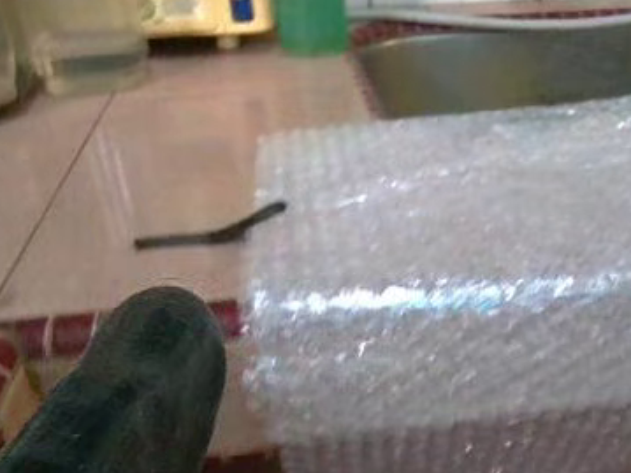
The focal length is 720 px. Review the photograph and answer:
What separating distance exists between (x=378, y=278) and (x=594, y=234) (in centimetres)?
9.2

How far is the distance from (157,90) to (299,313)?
34.1 centimetres

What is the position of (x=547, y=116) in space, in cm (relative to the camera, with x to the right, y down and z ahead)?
(12.5, -6.5, 38.1)

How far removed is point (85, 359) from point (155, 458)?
1.6cm

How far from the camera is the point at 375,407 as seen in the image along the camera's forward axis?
0.271 m

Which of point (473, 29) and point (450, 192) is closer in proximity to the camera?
point (450, 192)

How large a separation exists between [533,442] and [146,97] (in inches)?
14.90

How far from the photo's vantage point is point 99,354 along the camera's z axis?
0.084m

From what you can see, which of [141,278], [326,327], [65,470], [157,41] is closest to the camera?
[65,470]

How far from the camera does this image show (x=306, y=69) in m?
0.583

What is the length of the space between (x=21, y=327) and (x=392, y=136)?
0.200 meters

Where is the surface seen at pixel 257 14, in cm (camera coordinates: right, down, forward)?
(-4.6, -17.7, 60.0)

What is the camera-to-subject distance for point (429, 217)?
302 millimetres

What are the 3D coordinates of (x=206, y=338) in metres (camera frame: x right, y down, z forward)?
(-0.015, 0.014, 0.096)

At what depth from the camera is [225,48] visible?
2.086 ft

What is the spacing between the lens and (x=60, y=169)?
432 millimetres

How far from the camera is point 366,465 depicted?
0.297 metres

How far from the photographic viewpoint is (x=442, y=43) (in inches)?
27.94

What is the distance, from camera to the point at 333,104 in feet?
1.656

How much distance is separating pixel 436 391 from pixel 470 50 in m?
0.518

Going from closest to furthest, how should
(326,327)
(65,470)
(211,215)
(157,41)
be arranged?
(65,470) < (326,327) < (211,215) < (157,41)

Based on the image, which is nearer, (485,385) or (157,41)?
(485,385)
